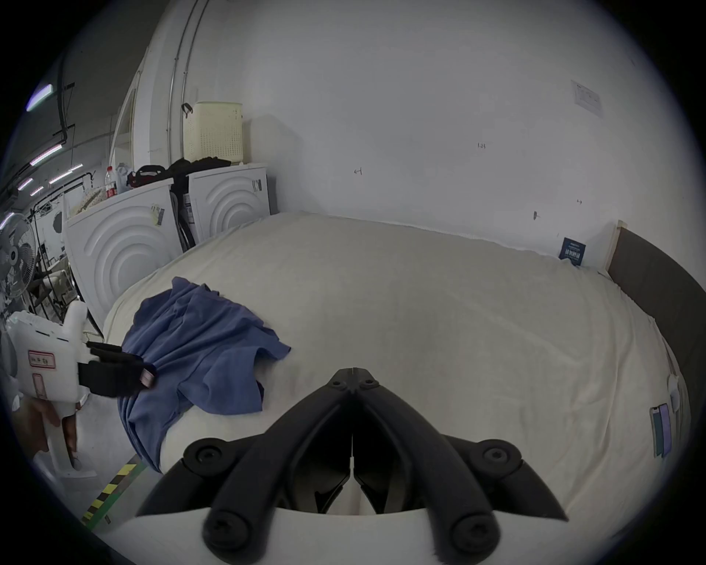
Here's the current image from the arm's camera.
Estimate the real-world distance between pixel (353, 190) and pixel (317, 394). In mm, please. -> 1193
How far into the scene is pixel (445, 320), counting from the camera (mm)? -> 364
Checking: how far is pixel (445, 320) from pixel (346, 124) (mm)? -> 1142
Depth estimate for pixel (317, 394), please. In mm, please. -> 82
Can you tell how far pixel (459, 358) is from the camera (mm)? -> 288
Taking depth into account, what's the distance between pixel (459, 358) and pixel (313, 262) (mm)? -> 435
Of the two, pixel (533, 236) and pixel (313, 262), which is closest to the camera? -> pixel (313, 262)
